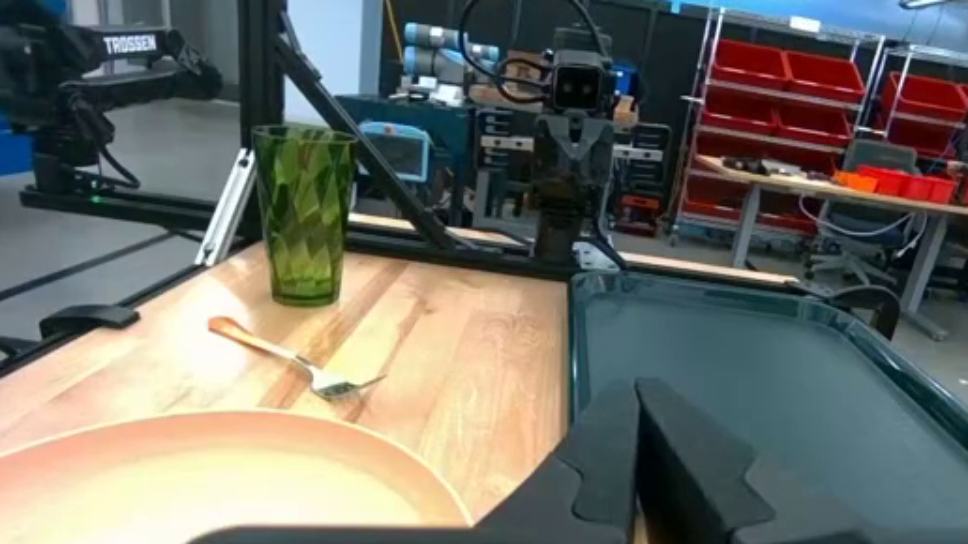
how far in front of the tool tip is the plate at x=90, y=501, along the approach
Options: 7cm | 1cm | 14cm | 3cm
-> 14cm
which way in the cam pic up or down so the jaws face the plate at x=90, y=501
Options: up | down
-> down
With respect to the gripper, is the fork at x=332, y=387 located on the left or on the right?
Options: right | left
-> left
